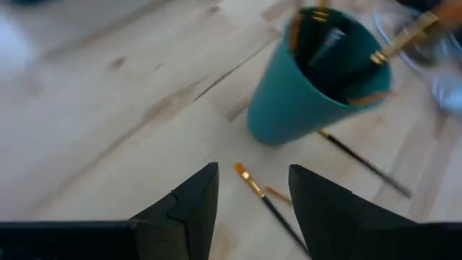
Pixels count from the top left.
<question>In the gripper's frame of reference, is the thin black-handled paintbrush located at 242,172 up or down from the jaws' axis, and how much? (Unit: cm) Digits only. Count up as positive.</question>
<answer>-6</answer>
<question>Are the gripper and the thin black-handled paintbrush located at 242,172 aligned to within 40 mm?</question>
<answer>Nope</answer>
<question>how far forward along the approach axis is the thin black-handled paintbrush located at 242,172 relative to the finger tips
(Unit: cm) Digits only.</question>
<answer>11</answer>
